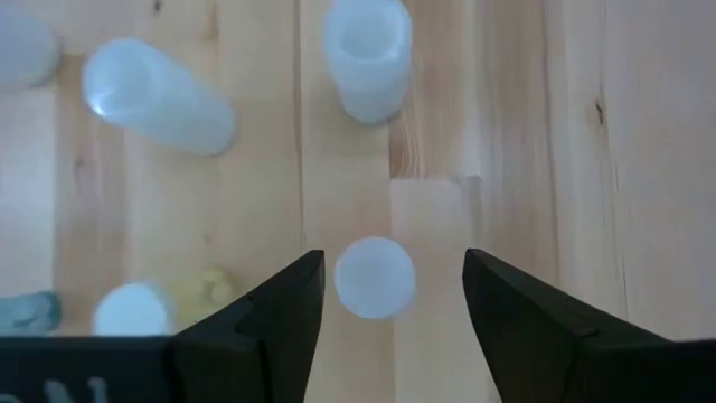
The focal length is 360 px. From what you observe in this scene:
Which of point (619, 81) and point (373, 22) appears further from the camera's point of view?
point (619, 81)

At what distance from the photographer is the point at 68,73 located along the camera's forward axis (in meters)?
0.195

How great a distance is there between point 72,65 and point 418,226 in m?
0.205

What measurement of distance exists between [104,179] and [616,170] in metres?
0.260

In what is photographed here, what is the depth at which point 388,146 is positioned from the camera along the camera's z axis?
18.1cm

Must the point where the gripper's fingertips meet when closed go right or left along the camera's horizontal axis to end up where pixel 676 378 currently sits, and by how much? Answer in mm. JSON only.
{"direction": "right", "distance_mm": 26}

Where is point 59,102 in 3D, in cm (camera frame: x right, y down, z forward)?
(-16.3, -5.7, 19.5)

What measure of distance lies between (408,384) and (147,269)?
0.476 ft

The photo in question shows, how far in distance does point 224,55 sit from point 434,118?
11.4 cm

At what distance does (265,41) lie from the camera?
0.188 meters

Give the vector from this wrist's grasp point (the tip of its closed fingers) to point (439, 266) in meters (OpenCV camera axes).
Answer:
(0.027, 0.010, 0.068)

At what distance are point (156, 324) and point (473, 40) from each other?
7.27 inches

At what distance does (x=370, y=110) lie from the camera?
0.156 m

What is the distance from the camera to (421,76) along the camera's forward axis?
0.596ft

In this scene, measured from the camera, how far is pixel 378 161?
181mm

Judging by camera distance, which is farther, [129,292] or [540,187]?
[540,187]

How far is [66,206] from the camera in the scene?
0.192 metres

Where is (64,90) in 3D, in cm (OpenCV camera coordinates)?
(-16.1, -6.4, 19.5)

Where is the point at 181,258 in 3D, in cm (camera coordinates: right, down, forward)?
(-9.2, 2.6, 18.6)

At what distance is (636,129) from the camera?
173 millimetres

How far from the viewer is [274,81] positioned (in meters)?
0.187

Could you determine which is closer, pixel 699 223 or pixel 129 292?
pixel 129 292

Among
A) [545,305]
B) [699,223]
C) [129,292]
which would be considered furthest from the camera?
[699,223]

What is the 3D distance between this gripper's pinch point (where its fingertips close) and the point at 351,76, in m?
0.069

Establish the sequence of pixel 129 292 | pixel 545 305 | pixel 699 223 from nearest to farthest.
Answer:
pixel 545 305
pixel 129 292
pixel 699 223

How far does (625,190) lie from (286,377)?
0.179 m

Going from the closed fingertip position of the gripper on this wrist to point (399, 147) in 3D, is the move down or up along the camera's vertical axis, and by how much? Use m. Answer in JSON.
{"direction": "up", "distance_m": 0.048}
